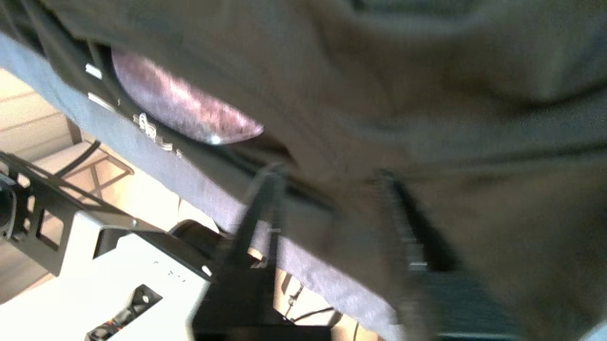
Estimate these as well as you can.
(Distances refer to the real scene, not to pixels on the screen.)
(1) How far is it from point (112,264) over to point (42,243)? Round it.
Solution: 19 centimeters
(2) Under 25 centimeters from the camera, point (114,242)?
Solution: No
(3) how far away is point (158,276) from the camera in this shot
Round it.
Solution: 42 centimeters
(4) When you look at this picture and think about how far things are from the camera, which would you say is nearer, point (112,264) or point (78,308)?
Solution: Point (78,308)
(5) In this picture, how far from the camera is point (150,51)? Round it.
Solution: 16 centimeters
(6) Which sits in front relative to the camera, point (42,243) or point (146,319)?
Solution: Point (146,319)
